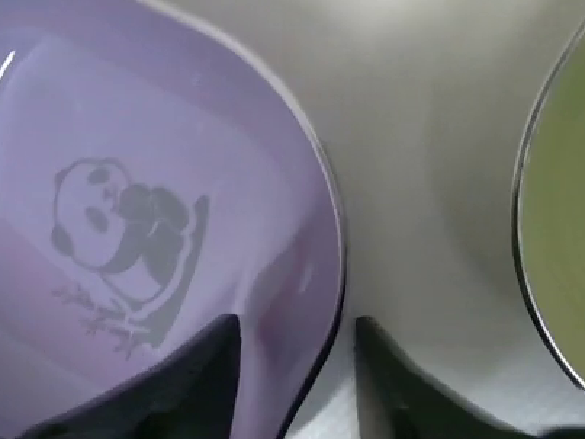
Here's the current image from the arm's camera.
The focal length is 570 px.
Operator: Give a pixel on the lavender dish, and its distance along the optical axis in cm.
Robot: (x=103, y=131), 15.2 cm
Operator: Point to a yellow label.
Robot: I can't see the yellow label here.
